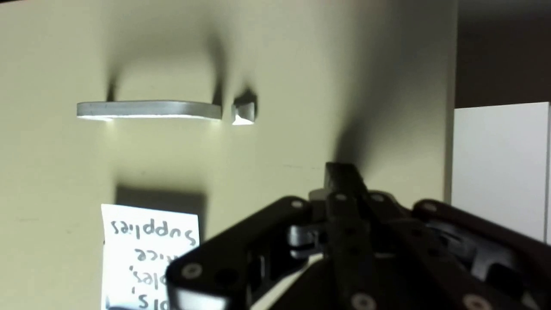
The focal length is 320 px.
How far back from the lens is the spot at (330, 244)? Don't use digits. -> Nine centimetres
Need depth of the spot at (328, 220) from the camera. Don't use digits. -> Eleven centimetres
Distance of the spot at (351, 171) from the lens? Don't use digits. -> Sixteen centimetres
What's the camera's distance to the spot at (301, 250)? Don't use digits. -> Twelve centimetres
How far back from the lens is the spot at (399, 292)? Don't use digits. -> Eight centimetres
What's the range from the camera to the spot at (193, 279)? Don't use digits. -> Eight centimetres
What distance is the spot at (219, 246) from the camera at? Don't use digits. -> Ten centimetres
